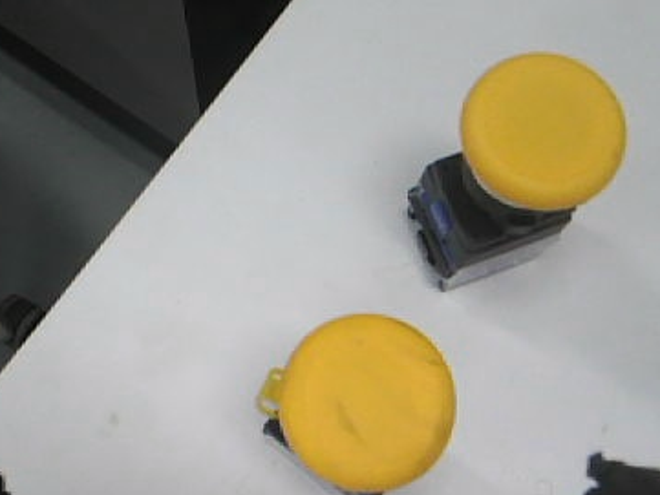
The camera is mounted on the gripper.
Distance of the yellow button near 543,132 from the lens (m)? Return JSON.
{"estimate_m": 0.206}
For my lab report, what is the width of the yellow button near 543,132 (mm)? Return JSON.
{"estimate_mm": 37}
